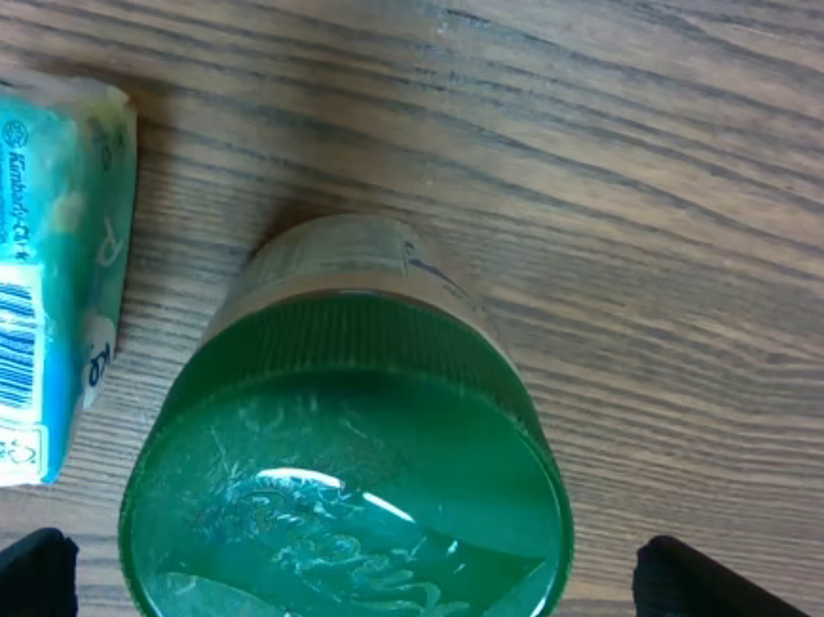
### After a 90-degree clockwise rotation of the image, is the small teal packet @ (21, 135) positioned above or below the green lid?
above

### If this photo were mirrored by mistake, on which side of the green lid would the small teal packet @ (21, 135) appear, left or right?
right

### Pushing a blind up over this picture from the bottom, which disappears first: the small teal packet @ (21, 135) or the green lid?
the green lid

